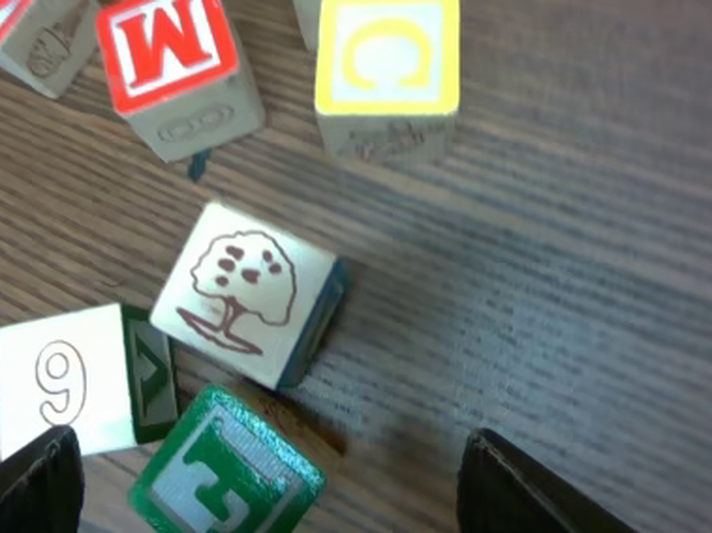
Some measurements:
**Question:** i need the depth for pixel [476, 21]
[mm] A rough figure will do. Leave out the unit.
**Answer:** 162

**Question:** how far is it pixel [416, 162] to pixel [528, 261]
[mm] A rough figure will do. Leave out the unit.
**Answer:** 36

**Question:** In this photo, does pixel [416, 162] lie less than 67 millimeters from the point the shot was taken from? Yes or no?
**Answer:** no

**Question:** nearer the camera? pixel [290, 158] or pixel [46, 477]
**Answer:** pixel [46, 477]

